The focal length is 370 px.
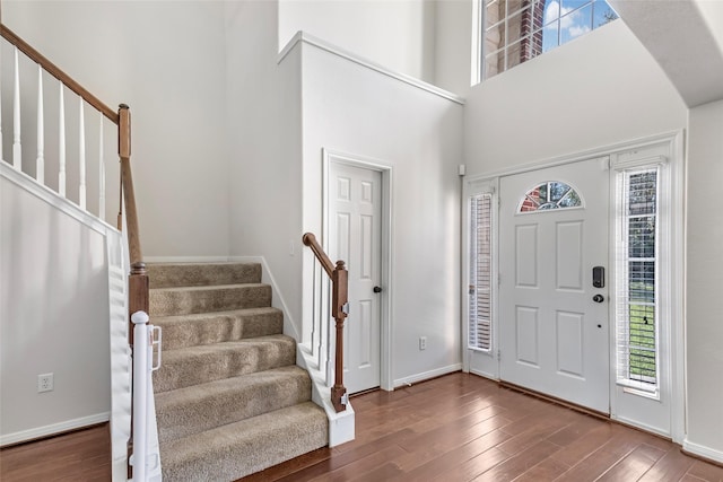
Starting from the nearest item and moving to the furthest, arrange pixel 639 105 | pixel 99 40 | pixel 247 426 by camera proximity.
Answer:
pixel 247 426 < pixel 639 105 < pixel 99 40

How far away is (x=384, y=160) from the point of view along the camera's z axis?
3.53 meters

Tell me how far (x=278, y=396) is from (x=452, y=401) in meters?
1.58

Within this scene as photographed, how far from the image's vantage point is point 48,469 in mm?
2215

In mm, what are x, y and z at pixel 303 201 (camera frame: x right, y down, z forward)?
(-464, -315, 2971)

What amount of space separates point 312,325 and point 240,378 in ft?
2.17

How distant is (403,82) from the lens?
3684 millimetres

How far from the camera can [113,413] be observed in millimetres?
1985

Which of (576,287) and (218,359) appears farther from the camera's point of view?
(576,287)

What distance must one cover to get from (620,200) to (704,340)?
1131mm

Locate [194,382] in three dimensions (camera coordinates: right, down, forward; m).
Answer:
(-1.10, 0.93, 2.46)

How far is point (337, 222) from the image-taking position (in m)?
3.26

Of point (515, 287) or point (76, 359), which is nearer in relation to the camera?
point (76, 359)

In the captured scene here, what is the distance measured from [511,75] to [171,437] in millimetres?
4137

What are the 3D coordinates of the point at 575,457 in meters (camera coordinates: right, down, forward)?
(1.37, 1.39, 2.39)

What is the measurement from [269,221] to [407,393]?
2034mm

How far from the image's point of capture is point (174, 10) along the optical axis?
3.92 m

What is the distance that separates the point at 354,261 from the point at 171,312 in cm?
154

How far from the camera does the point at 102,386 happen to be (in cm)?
279

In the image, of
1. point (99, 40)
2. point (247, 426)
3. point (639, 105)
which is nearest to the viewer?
point (247, 426)

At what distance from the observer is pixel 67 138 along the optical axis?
11.0 ft

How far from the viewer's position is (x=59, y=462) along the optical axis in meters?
2.28

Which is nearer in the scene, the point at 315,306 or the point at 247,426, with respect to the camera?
the point at 247,426
